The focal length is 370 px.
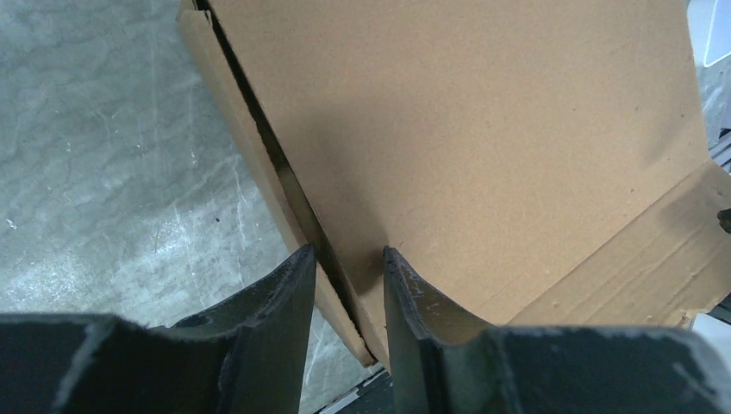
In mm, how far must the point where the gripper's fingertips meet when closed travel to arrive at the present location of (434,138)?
57

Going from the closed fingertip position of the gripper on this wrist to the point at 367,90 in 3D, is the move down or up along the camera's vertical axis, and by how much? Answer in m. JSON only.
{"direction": "up", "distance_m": 0.060}

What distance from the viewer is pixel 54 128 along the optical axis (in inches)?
5.93

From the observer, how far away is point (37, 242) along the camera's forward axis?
0.159 m

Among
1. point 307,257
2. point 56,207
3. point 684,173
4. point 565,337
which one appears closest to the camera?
point 565,337

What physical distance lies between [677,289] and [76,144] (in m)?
0.310

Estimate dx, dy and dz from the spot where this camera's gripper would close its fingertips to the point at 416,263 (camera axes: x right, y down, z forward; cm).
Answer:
(2.8, 0.5, 0.8)

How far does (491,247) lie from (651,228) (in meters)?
0.131

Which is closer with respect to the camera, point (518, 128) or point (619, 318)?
point (518, 128)

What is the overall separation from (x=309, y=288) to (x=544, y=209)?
0.131 m

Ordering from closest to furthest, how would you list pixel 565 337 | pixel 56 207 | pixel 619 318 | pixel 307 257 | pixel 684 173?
pixel 565 337 → pixel 307 257 → pixel 56 207 → pixel 619 318 → pixel 684 173

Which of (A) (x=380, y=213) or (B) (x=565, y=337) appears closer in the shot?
(B) (x=565, y=337)

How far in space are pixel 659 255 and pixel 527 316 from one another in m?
0.098

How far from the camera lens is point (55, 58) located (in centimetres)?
14.5

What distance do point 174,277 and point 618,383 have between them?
0.669 feet

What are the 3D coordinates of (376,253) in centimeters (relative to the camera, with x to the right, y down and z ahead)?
(0.5, 1.7, 14.8)

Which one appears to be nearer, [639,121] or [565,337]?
[565,337]

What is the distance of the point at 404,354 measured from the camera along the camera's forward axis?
72mm

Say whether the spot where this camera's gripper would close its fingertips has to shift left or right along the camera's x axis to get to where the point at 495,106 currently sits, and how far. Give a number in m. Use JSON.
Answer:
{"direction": "right", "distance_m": 0.063}

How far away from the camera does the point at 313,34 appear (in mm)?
122

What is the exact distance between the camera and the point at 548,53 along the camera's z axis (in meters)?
0.170

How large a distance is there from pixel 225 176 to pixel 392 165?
9.5 cm

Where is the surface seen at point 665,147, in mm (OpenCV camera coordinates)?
(191, -39, 233)

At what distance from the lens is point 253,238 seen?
21.0 cm

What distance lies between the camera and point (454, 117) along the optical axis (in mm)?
153

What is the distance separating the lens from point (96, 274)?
0.175 metres

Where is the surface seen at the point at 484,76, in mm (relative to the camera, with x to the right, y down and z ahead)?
(50, -56, 156)
